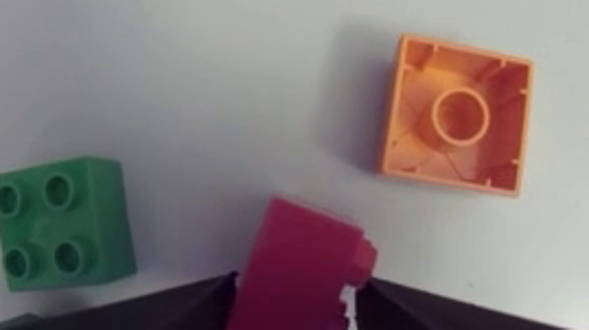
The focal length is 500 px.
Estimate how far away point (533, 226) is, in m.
0.122
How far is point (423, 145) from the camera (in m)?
0.109
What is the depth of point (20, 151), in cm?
13.3
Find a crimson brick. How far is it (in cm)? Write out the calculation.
Location: (298, 287)
Opposite edges: (245, 266), (347, 306)
Apparent size = √((347 − 245)² + (306 − 266)²) = 110 px
Actual size ≈ 2.2 cm
Distance = focal length × actual size ÷ apparent size = 500 × 2.2 ÷ 110 = 10.0 cm
